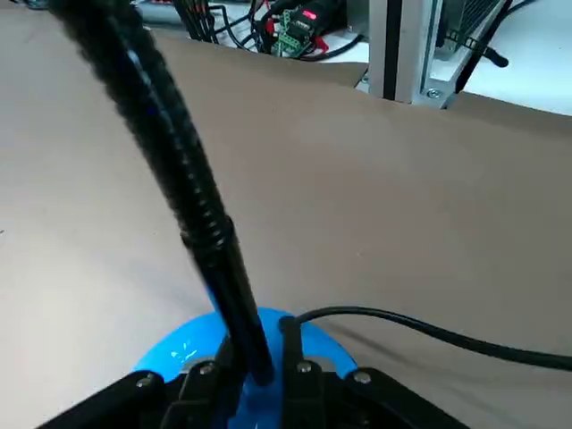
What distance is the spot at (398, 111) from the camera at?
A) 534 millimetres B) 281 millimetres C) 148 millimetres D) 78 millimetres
B)
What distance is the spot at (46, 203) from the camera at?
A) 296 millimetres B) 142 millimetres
A)
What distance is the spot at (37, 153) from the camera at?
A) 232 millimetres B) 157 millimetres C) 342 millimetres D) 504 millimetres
C)
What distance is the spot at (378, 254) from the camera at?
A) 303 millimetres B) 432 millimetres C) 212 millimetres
C)
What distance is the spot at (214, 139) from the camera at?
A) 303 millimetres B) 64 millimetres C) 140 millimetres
A)
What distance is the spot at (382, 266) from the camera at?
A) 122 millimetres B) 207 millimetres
B)
